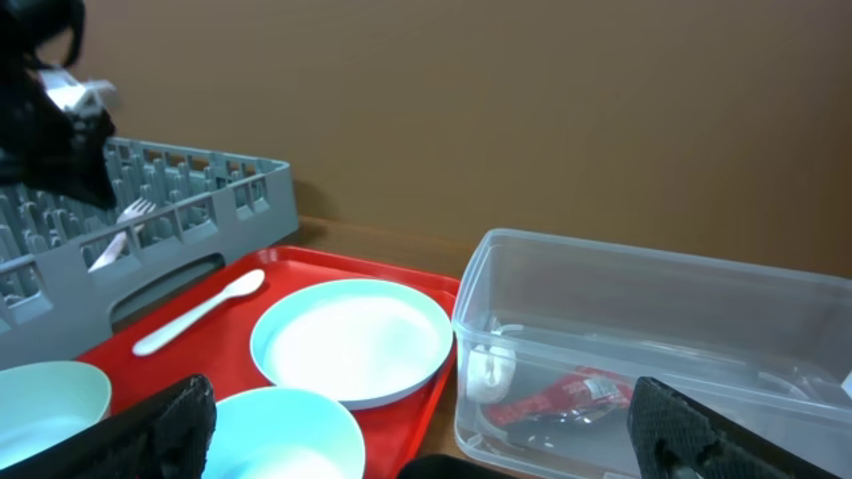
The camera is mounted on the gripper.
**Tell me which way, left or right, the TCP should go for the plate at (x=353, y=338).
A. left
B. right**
A. left

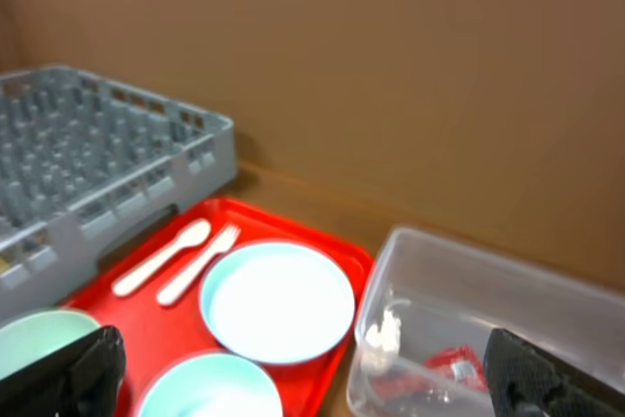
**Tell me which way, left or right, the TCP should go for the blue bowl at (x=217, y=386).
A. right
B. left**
B. left

